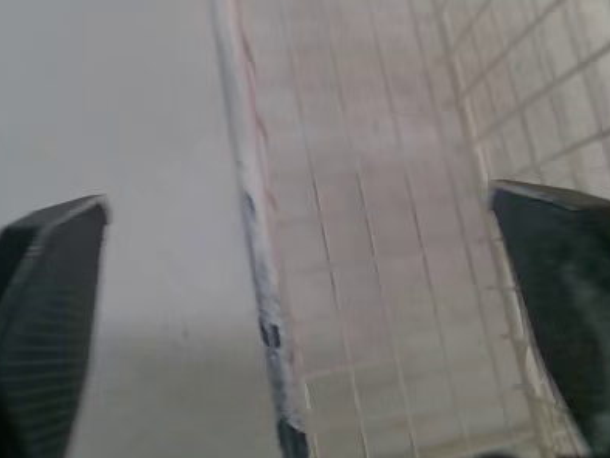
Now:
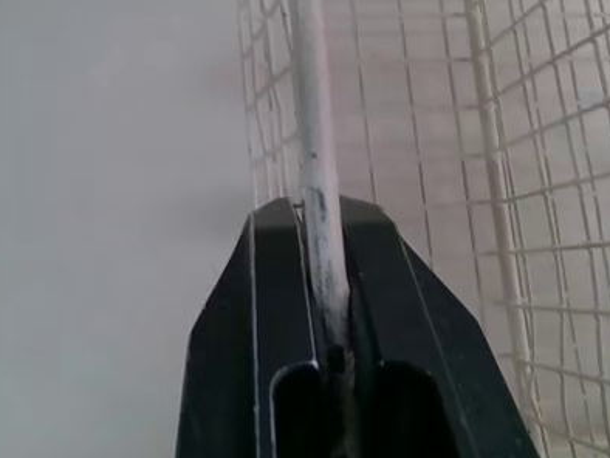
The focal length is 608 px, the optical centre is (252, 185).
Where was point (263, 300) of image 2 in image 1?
on the gripper
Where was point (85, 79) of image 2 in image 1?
out of view
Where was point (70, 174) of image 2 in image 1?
out of view
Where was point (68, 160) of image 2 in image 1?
out of view
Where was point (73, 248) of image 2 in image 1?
out of view
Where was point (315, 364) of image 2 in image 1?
on the gripper
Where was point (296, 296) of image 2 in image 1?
on the gripper
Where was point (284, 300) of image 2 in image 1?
on the gripper
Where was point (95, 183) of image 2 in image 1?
out of view
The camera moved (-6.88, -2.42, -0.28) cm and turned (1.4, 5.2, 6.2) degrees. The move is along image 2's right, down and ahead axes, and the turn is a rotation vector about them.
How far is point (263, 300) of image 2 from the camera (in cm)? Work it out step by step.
In image 1: it moves with the camera, so can't triangulate
Depth ≈ 6.6 cm
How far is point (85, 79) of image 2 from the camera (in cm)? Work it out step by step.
In image 1: out of view, so can't triangulate
Depth ≈ 18.9 cm
